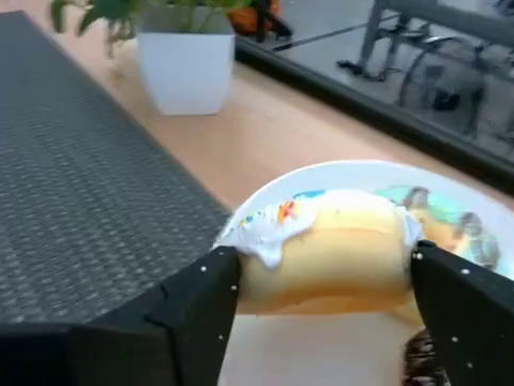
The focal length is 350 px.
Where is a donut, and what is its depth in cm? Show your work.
Location: (324, 245)
Edge pixels: (240, 253), (410, 250)
Size in the image = √((410 - 240)² + (253 - 250)²) = 170 px
Actual size ≈ 4.8 cm
Distance from the camera = focal length · actual size / size in the image = 350 · 4.8 / 170 = 9.9 cm
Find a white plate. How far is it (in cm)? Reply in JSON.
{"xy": [288, 350], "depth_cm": 15.0}
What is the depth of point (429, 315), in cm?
9.3
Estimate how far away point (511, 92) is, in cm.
223.6
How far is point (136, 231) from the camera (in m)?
0.20
